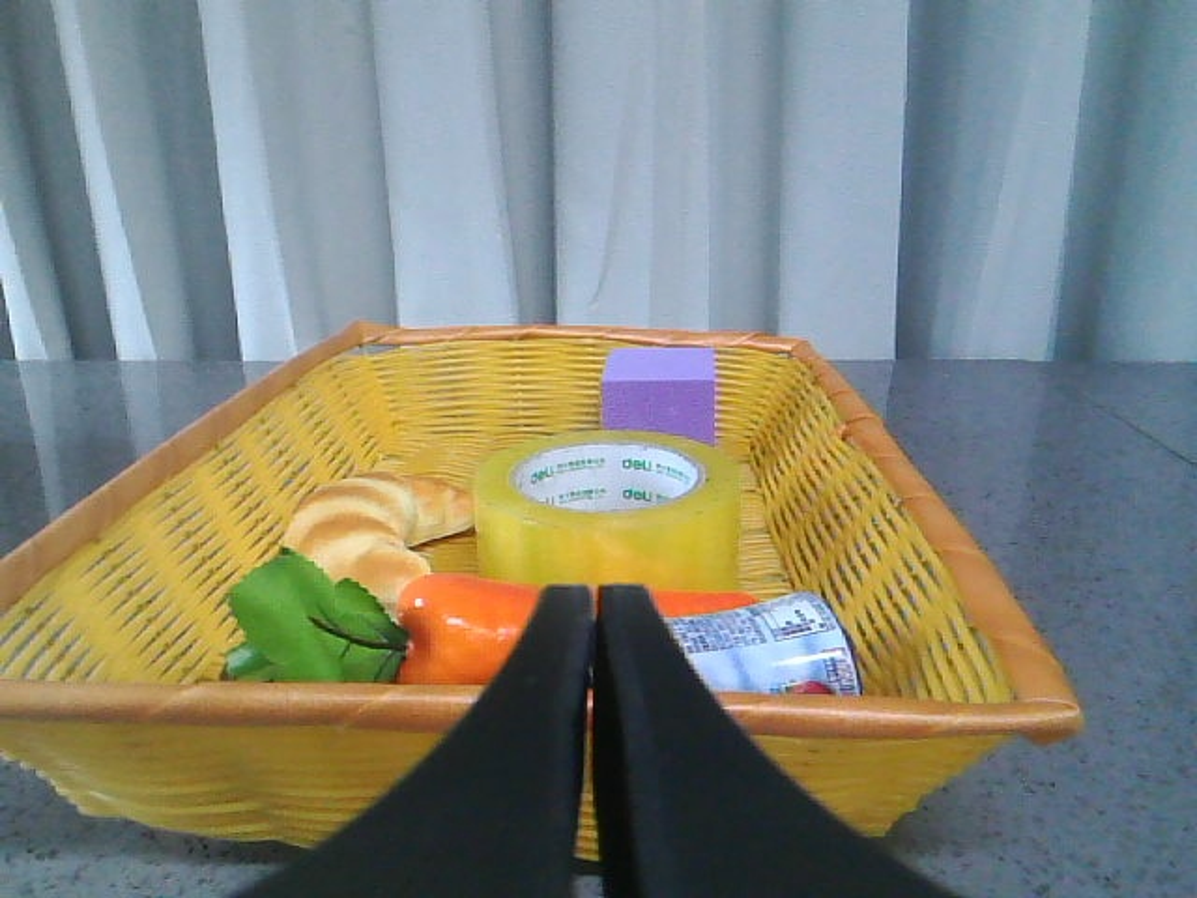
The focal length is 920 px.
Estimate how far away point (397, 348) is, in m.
0.555
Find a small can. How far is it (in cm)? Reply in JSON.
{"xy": [788, 644], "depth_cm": 26.4}
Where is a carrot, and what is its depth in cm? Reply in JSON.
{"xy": [462, 622], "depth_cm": 27.2}
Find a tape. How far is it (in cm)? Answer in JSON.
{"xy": [591, 481], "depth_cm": 42.1}
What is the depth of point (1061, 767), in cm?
29.7
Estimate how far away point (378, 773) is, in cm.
21.8
